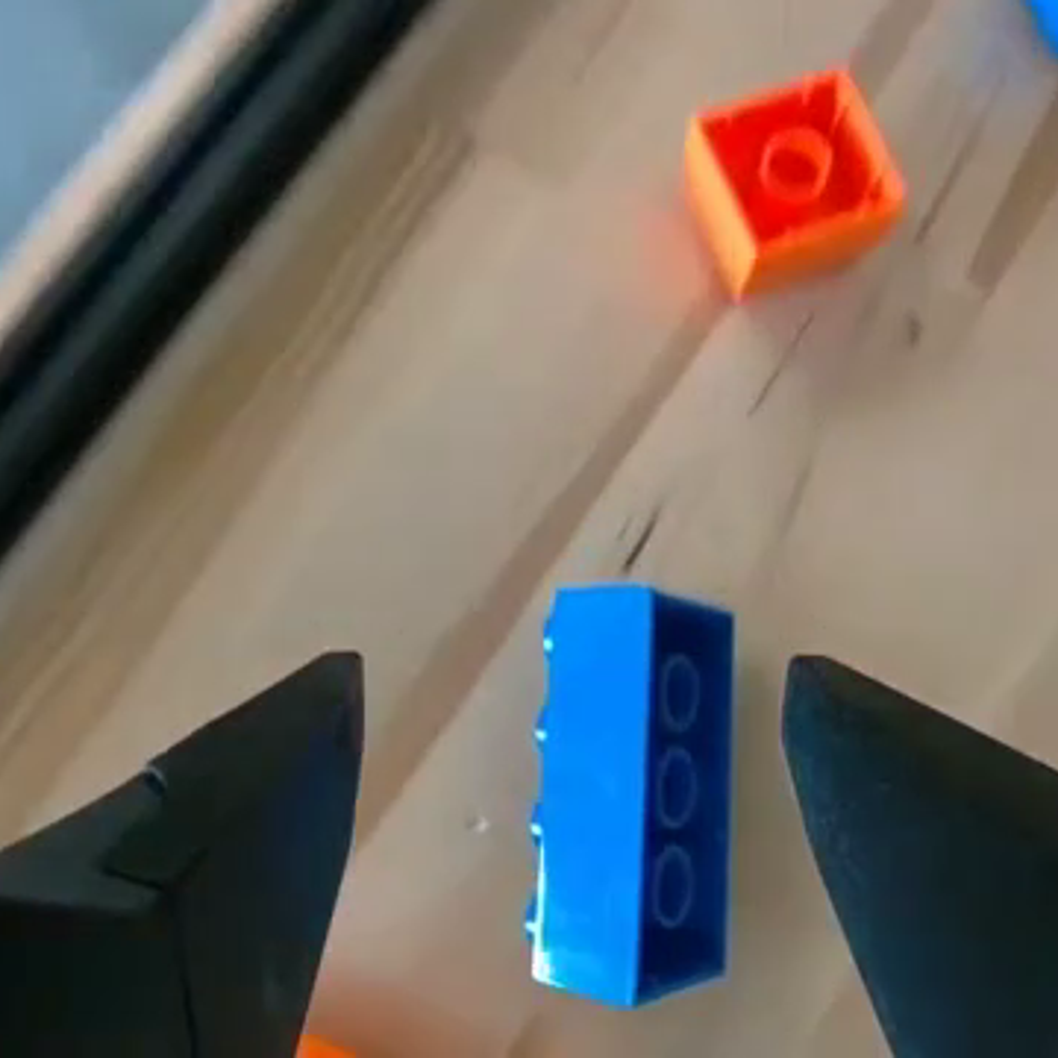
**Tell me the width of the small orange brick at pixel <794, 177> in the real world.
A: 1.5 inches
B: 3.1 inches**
A

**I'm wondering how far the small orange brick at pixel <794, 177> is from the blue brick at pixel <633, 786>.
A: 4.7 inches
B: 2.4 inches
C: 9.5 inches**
A

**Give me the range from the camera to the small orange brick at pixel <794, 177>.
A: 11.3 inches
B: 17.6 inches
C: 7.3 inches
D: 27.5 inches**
C

